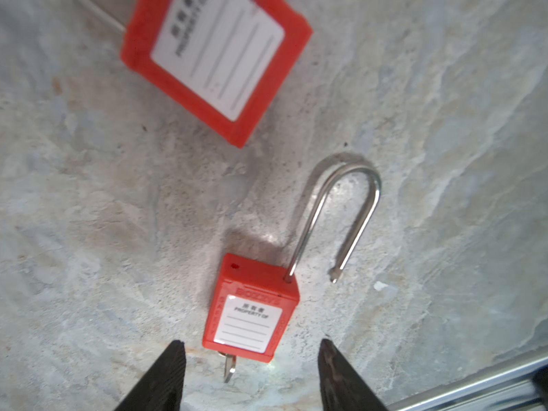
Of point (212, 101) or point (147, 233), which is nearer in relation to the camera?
point (212, 101)

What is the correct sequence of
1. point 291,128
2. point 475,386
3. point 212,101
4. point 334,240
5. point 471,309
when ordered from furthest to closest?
point 475,386 > point 471,309 > point 334,240 > point 291,128 > point 212,101

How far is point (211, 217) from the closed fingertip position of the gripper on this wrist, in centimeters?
5.8

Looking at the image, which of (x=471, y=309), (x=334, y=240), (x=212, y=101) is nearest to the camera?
(x=212, y=101)

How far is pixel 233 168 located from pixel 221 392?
0.523 feet

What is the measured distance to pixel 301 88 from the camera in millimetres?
94

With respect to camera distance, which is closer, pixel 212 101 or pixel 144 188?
pixel 212 101

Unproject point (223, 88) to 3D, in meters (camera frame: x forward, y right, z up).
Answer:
(0.073, -0.017, 0.034)

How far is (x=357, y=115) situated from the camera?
9.9 centimetres

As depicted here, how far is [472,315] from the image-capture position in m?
0.14

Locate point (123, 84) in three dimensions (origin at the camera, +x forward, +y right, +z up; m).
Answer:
(0.087, -0.059, 0.045)

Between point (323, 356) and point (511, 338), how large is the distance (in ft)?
0.47

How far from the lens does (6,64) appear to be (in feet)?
0.26

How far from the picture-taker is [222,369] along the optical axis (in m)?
0.15

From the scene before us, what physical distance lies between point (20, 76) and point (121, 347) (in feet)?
0.49

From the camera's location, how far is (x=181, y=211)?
0.11 meters

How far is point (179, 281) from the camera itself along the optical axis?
0.12 metres

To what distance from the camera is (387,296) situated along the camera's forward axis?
0.14 m

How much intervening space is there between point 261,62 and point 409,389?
0.700ft

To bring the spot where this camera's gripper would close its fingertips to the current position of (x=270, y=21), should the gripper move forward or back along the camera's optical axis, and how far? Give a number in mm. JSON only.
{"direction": "back", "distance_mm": 21}

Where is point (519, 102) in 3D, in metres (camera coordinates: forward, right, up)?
(0.103, 0.091, 0.036)

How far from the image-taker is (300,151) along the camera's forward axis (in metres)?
0.10

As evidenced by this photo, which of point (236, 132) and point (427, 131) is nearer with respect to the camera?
point (236, 132)

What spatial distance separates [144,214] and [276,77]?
3.27 inches

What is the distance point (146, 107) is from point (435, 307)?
0.581ft

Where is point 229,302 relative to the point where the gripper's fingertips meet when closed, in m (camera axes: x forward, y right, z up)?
(0.015, -0.009, 0.014)

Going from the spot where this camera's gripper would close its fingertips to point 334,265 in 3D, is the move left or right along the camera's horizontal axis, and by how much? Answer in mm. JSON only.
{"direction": "right", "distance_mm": 44}
